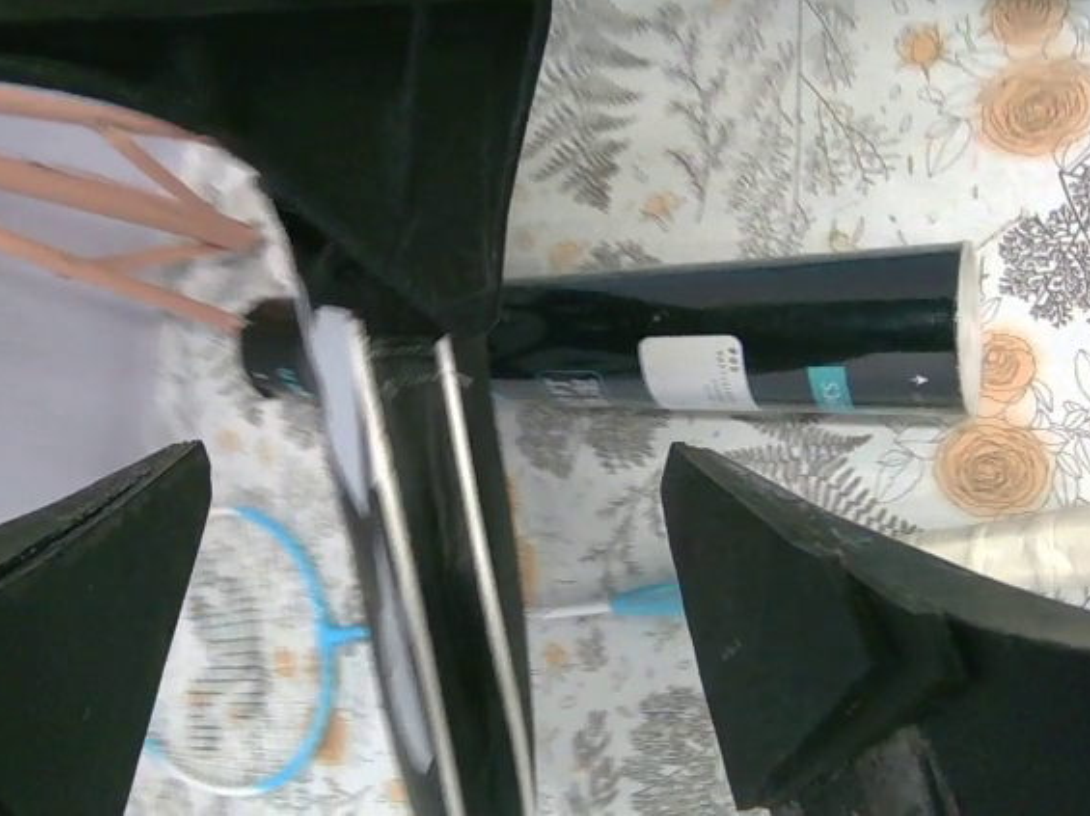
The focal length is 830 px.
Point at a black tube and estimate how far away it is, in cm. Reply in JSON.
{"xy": [838, 332], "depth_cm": 31.1}
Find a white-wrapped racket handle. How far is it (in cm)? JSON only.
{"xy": [1060, 550], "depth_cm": 29.0}
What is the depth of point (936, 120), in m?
0.35
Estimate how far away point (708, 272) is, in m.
0.35
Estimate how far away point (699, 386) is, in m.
0.35
